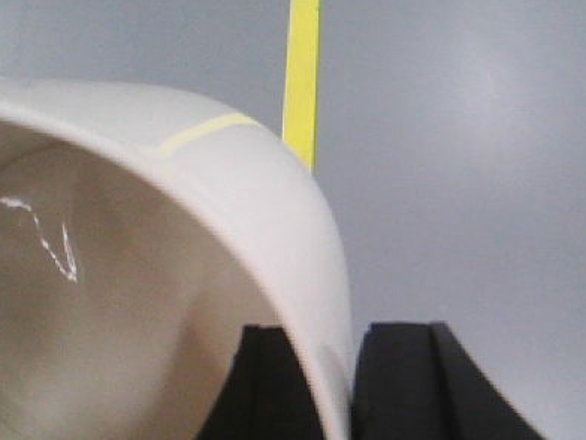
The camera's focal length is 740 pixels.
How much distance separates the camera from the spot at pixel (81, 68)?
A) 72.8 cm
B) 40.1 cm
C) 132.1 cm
C)
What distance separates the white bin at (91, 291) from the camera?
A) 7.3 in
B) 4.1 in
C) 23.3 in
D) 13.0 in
A)
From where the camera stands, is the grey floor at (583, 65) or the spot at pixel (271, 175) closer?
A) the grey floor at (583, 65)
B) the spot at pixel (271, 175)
B)
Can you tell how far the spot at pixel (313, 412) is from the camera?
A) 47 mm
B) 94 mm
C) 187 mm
B)
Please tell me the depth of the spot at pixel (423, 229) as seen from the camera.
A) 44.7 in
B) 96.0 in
A)
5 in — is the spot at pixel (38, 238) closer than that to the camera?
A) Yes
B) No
B)
